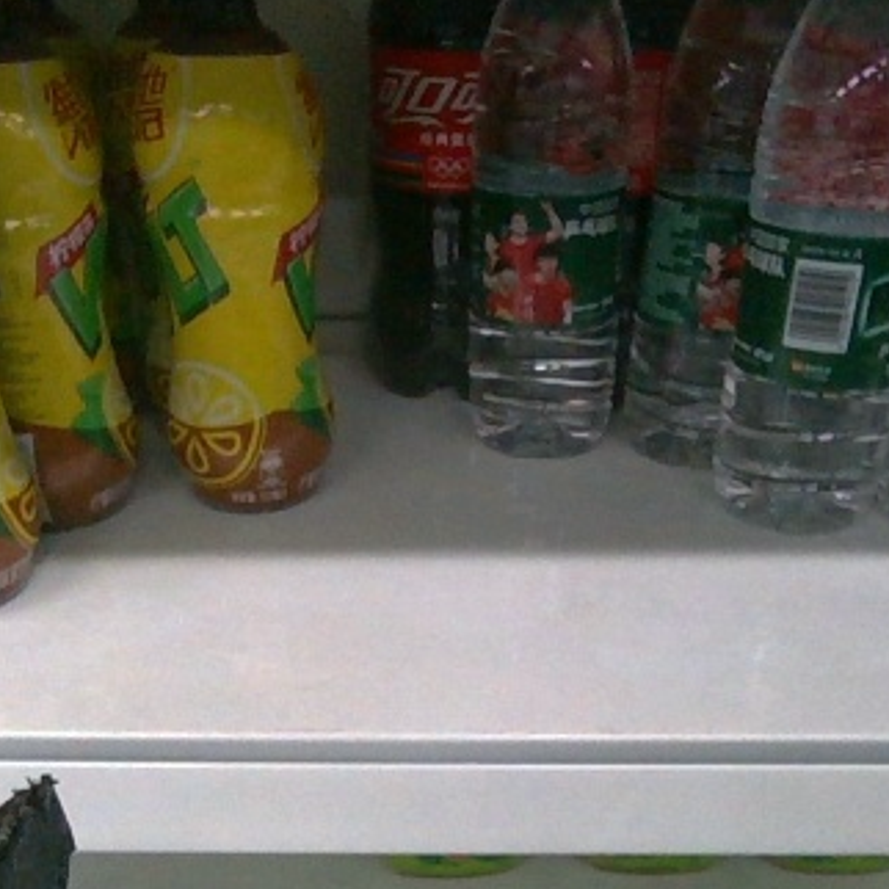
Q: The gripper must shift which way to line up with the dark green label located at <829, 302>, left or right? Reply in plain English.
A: The lateral correction needed for the dark green label located at <829, 302> is to the right.
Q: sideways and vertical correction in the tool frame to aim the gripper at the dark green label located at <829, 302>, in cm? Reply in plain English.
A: The in-plane displacement from the gripper axis to the dark green label located at <829, 302> amounts to 13.9cm to the right and 3.9cm down.
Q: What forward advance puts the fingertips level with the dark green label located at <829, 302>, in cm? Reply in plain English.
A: Counting only the direction the gripper points, the dark green label located at <829, 302> is ahead of the jaw tips by 30.6cm.
